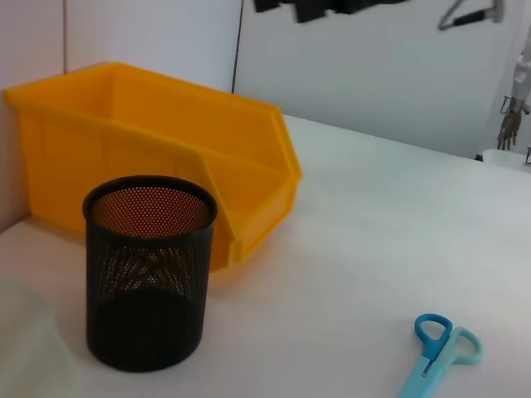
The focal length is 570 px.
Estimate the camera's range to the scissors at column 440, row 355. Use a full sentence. The estimated depth of the scissors at column 440, row 355 from the camera is 41.7 cm.
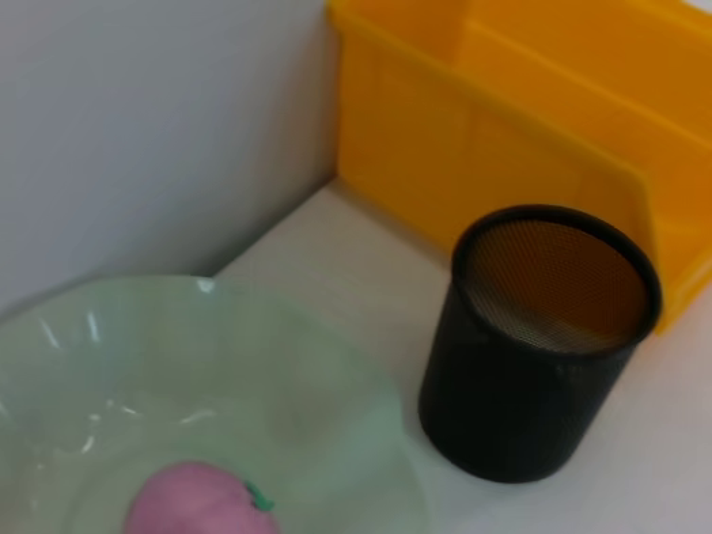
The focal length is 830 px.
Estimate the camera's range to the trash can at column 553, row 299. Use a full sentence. The estimated depth of the trash can at column 553, row 299 from the camera is 39.5 cm.
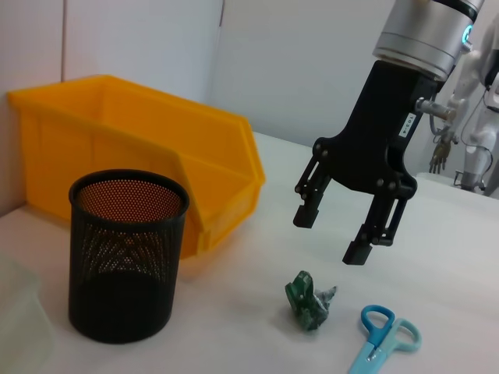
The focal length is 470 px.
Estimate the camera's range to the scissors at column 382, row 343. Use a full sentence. The estimated depth of the scissors at column 382, row 343 from the camera is 38.6 cm.
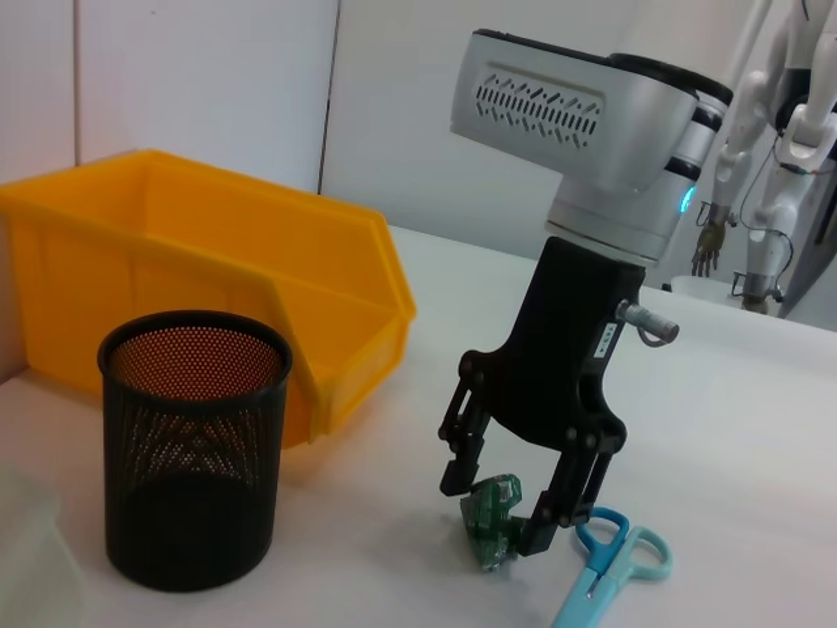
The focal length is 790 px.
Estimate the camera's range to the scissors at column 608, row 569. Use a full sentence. The estimated depth of the scissors at column 608, row 569 from the camera is 40.7 cm.
